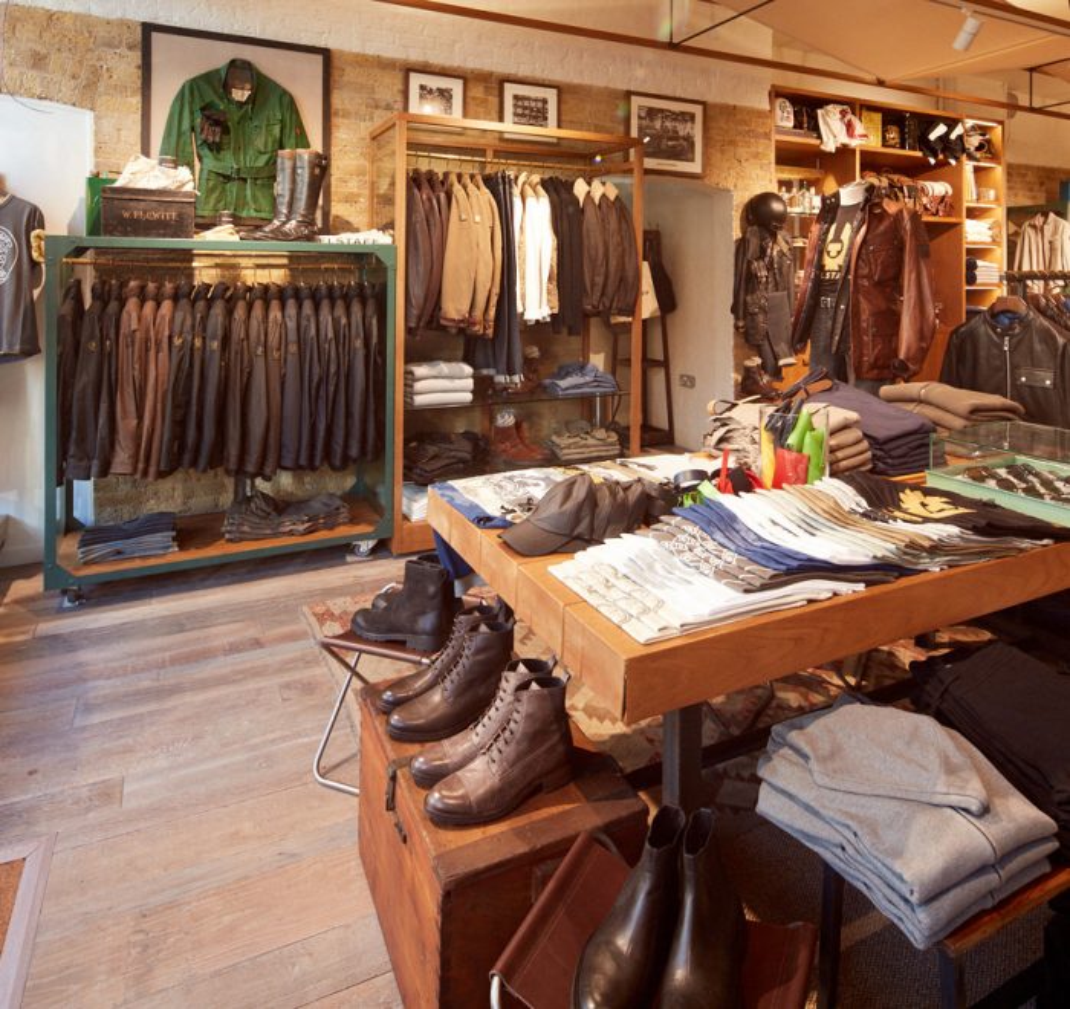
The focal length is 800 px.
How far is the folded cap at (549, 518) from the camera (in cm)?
166.0
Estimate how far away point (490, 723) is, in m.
1.46
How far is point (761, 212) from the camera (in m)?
5.66
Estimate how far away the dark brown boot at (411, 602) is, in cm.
201.2
